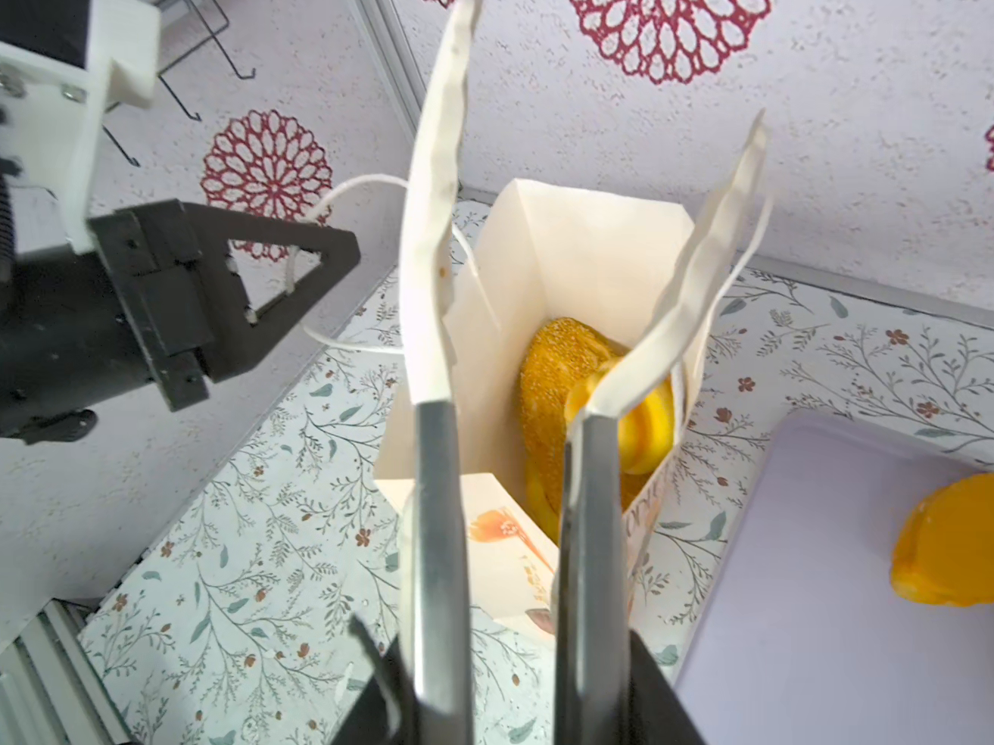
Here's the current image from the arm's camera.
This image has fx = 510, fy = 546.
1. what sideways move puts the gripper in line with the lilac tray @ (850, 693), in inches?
Right 9.2 in
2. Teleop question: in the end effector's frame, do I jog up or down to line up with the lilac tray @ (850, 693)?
Down
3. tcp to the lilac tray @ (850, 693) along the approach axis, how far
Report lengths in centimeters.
Roughly 15.6 cm
